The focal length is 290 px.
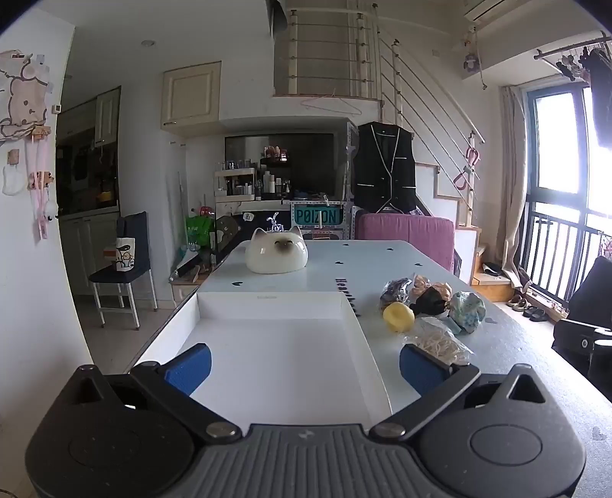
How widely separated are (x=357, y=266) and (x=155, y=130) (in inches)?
77.43

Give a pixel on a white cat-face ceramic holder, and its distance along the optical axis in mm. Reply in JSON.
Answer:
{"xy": [275, 252], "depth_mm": 754}

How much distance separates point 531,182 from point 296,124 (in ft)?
7.89

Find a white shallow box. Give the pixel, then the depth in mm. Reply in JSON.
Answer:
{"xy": [275, 344], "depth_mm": 429}

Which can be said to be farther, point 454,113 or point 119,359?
point 454,113

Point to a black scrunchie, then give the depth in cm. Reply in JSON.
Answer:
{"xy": [430, 301], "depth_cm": 51.8}

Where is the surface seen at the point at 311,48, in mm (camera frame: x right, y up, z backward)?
(62, 2037, -1912)

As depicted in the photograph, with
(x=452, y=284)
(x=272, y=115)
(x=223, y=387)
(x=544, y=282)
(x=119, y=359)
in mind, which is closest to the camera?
(x=223, y=387)

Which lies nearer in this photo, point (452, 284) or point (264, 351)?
point (264, 351)

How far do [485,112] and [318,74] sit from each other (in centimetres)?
182.7

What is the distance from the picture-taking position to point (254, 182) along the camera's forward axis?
212.9 centimetres

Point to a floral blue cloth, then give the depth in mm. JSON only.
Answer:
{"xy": [466, 311], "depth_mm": 448}

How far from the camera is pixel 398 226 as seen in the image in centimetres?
190.6

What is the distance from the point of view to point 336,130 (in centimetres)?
220.6

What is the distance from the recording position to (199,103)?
5.639 feet

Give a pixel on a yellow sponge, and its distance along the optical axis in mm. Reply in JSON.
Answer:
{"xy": [399, 316], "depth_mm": 450}

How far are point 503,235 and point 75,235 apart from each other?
425.8cm

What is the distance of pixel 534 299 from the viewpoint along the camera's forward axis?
2060 mm

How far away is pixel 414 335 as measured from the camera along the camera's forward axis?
45.4 centimetres

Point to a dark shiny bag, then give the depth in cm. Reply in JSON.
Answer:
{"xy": [396, 287], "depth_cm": 56.3}

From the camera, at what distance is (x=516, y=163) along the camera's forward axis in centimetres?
211.6

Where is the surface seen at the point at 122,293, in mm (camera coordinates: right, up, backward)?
(-1628, -133, -2192)

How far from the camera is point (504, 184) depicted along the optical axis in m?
2.32
